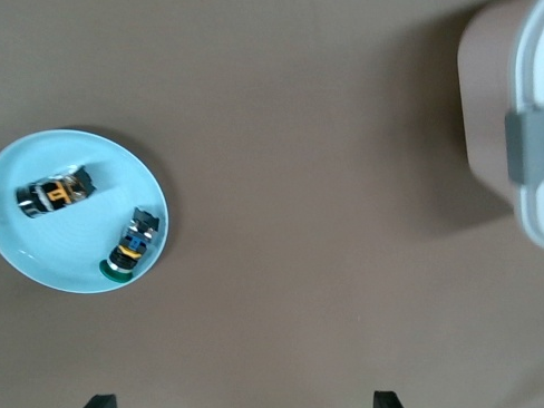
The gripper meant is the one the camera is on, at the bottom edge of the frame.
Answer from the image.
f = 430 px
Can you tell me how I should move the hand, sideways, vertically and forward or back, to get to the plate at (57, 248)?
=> To get to the plate: 23.5 cm to the left, 2.2 cm up and 32.1 cm forward.
